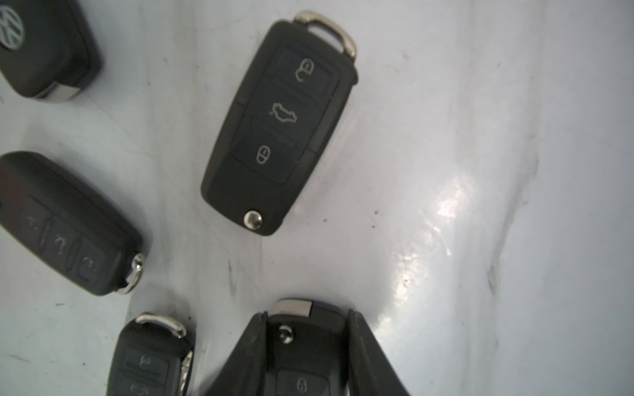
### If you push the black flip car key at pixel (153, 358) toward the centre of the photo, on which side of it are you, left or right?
Left

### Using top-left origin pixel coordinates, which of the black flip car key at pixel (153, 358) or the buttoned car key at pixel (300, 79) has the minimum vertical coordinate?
The buttoned car key

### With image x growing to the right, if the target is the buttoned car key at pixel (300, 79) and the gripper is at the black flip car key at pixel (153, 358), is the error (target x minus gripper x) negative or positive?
Positive

